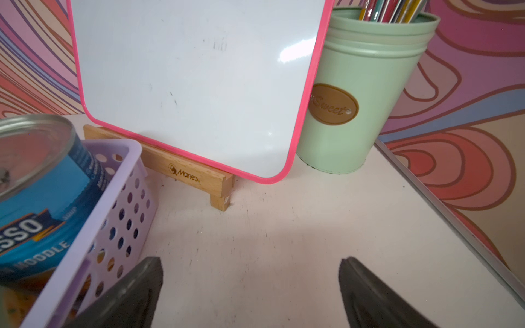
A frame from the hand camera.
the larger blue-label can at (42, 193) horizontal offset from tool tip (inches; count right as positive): -4.5
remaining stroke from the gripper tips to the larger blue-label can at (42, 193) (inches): 0.7
